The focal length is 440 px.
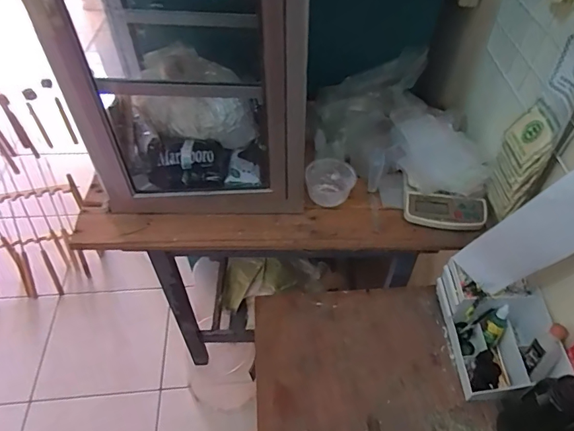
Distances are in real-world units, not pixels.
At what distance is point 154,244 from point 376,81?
55.8 centimetres

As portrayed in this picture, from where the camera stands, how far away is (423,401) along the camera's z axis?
27.27 inches

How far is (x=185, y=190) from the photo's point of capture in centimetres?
81.6

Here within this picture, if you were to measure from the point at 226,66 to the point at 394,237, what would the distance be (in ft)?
1.536

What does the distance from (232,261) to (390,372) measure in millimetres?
682

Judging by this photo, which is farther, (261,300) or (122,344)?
(122,344)

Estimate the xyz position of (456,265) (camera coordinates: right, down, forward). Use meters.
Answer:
(0.300, 0.088, 0.745)

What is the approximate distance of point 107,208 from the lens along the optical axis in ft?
2.800

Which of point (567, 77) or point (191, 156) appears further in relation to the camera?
point (191, 156)

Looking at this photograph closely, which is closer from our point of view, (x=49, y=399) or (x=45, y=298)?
(x=49, y=399)

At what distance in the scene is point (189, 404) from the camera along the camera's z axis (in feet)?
4.642

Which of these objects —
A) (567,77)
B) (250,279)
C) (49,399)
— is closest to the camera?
(567,77)

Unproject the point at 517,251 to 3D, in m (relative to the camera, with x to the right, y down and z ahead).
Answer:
(0.346, 0.054, 0.627)

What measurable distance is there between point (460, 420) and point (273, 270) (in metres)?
0.723

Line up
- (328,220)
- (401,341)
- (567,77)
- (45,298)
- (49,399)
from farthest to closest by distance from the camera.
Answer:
(45,298)
(49,399)
(328,220)
(401,341)
(567,77)

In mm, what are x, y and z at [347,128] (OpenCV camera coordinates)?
(125, -178, 906)

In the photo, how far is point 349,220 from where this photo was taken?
0.845 meters

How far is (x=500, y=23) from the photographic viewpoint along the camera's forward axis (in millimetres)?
781

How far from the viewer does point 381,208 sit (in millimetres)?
852

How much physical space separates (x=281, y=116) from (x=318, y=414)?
0.481 metres

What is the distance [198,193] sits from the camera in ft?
2.650

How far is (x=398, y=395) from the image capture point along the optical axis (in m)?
0.701

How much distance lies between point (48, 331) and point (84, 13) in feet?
4.086
